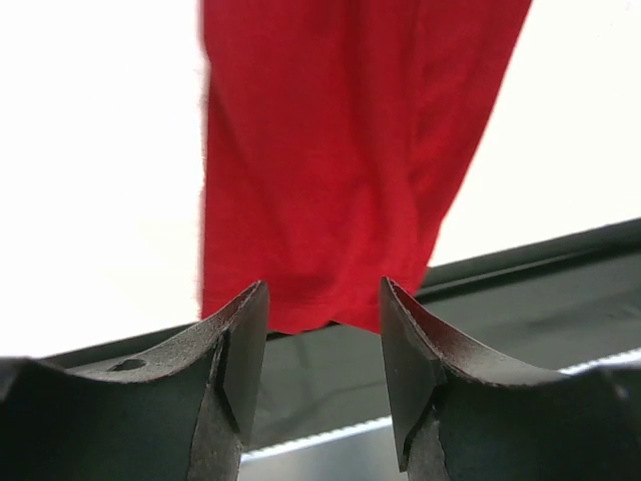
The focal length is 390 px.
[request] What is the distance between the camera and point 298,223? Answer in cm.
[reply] 26.2 cm
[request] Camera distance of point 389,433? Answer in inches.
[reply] 14.6 in
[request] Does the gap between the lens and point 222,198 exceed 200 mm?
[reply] yes
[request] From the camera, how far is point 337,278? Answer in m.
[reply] 0.271 m
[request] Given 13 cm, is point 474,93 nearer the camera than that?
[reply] no
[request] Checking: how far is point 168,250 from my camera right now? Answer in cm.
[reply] 26.5 cm
